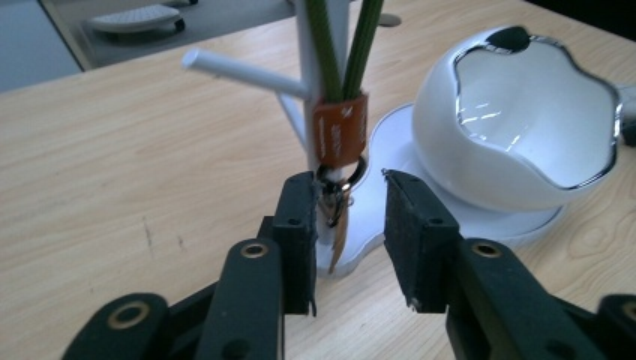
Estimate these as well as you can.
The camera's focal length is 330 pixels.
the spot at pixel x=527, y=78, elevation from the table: 7.8 centimetres
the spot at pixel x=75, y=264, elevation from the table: 0.0 centimetres
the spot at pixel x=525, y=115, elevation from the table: 5.5 centimetres
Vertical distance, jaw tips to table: 12.7 centimetres
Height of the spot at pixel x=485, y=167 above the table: 7.5 centimetres
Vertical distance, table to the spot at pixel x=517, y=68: 8.4 centimetres
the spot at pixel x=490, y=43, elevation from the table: 11.6 centimetres
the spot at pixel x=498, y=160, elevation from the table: 8.3 centimetres
